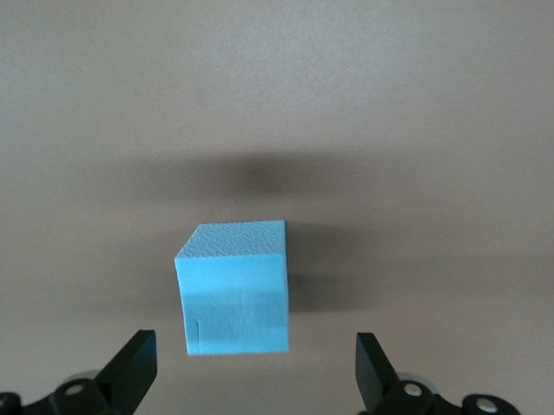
- the surface at (288, 184) depth (m): 0.22
- the surface at (440, 65) vs the surface at (458, 374) closest: surface at (440, 65)
- real distance the surface at (288, 184) to the surface at (3, 261) (m): 0.21
- the surface at (3, 261) distance from viewpoint (m): 0.24
